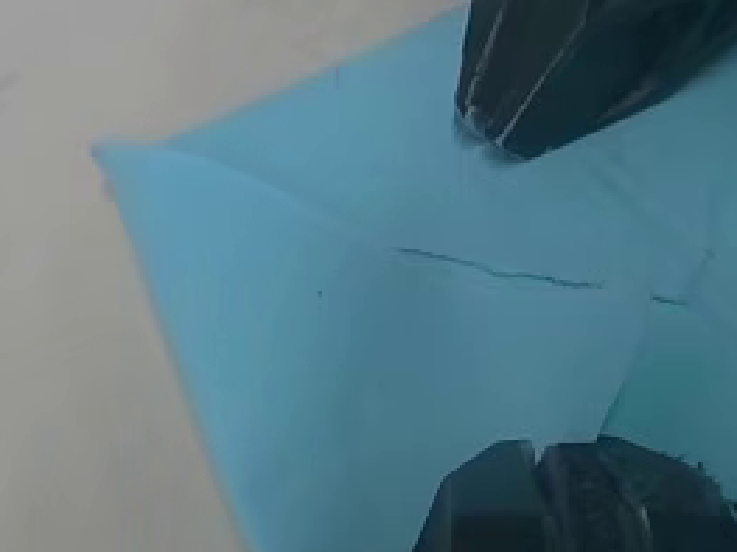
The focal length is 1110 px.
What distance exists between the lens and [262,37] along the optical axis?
0.130 metres

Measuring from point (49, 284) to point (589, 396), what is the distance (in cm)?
5.7

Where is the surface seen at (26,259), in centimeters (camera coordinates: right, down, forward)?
(-3.6, -0.2, 12.0)

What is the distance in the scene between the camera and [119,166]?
0.404ft

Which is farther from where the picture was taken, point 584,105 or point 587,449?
point 584,105

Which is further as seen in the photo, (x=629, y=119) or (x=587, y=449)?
(x=629, y=119)

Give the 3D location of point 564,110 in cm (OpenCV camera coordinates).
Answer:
(1.9, -1.6, 10.7)

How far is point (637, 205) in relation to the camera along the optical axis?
0.107m

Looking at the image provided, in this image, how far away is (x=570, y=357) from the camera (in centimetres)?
10.0

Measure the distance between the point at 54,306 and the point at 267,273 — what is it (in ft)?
0.078

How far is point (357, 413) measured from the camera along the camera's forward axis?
0.323 feet

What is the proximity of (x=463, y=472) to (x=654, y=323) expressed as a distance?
0.103ft

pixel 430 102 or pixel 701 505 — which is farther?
pixel 430 102

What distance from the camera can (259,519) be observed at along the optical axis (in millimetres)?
97

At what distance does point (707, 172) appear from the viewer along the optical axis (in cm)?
10.7

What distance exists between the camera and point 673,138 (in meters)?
0.110

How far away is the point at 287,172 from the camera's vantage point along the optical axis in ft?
0.375

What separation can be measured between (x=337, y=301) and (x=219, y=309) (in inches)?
0.46

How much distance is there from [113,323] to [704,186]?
0.060m

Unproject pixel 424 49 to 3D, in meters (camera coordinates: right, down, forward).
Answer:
(0.006, -0.025, 0.124)
